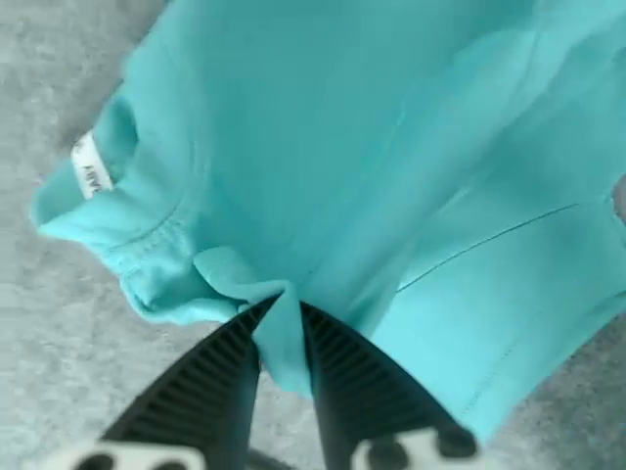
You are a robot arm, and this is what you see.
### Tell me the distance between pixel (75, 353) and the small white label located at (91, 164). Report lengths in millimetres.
116 mm

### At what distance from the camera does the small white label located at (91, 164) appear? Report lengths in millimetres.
154 mm

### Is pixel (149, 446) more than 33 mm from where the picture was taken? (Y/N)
Y

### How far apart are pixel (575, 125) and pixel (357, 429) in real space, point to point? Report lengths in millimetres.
141 mm

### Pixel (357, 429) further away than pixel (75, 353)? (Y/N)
N

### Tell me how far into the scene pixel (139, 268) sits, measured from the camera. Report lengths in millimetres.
158 mm

